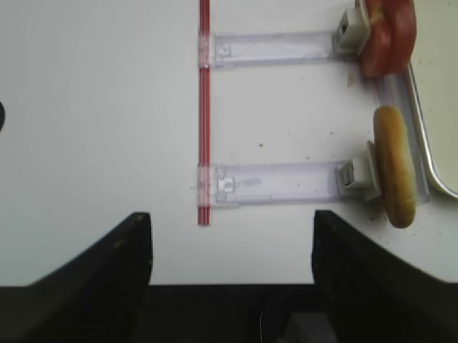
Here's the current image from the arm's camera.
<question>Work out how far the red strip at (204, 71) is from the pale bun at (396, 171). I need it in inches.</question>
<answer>8 in</answer>
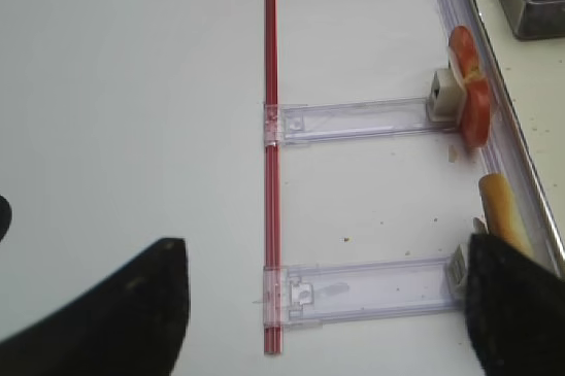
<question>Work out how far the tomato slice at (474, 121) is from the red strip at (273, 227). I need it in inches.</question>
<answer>6 in</answer>
